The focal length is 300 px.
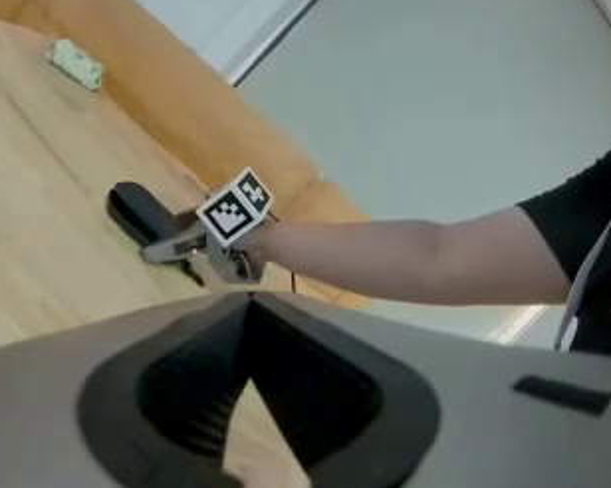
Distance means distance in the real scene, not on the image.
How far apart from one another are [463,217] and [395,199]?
299mm

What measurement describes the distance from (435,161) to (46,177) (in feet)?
3.839

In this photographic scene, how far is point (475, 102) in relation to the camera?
1.004m

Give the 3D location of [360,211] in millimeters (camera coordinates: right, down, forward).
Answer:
(160, -91, 886)

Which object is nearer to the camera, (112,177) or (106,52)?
(112,177)

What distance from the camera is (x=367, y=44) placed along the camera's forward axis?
2.987 ft

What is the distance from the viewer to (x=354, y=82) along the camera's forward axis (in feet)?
3.148

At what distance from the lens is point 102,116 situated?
0.554 m

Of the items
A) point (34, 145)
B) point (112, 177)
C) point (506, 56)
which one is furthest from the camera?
point (506, 56)

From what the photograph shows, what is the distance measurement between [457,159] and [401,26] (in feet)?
1.770

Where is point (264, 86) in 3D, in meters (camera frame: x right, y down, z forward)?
(-0.132, -0.553, 0.946)

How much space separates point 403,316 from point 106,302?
4.075ft

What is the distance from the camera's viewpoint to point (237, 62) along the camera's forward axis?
0.779m

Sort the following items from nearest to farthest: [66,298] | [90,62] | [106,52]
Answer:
1. [66,298]
2. [90,62]
3. [106,52]

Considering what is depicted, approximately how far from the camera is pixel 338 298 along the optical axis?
97.0 cm

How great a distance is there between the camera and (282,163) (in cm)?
81.4

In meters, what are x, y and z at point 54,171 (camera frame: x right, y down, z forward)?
(-0.375, -0.086, 0.344)

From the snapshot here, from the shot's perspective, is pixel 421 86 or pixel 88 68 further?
pixel 421 86

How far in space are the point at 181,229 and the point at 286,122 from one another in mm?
693

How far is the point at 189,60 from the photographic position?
2.235 feet

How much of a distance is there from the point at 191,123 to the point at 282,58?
1.449 ft

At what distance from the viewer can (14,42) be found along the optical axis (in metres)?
0.371

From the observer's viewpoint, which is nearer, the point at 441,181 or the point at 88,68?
the point at 88,68
